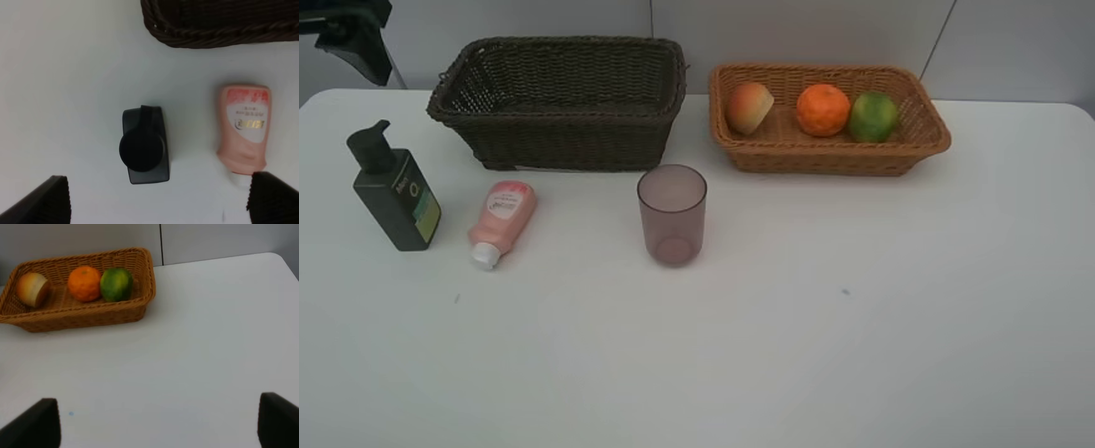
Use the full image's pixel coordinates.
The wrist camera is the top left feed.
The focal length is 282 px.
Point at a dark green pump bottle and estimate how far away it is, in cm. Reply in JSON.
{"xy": [144, 146], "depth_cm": 19.8}
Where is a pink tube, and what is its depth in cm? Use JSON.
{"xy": [244, 126], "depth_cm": 29.4}
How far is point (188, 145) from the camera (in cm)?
32.9
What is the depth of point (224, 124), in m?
0.303
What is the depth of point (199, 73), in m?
0.330
